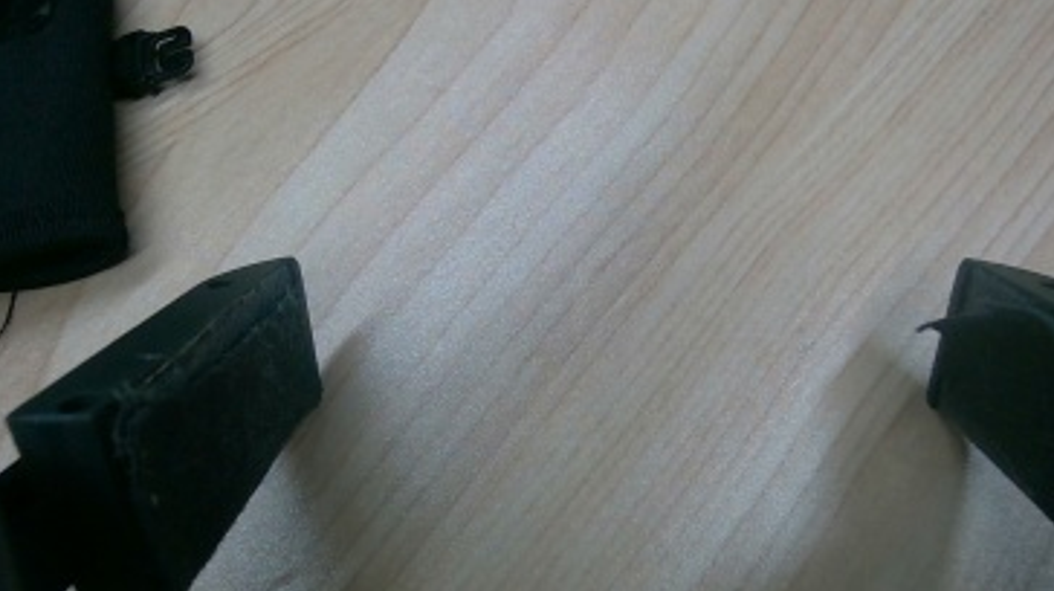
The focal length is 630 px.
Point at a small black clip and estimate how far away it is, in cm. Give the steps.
Pixel: (154, 56)
Edges: (114, 68), (191, 57)
Size in the image = sqrt((191 - 114)**2 + (68 - 57)**2) = 78 px
Physical size ~ 1.4 cm
Distance = focal length * physical size / size in the image = 630 * 1.4 / 78 = 11.3 cm
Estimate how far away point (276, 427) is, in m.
0.07
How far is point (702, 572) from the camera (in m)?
0.09
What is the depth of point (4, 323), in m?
0.10
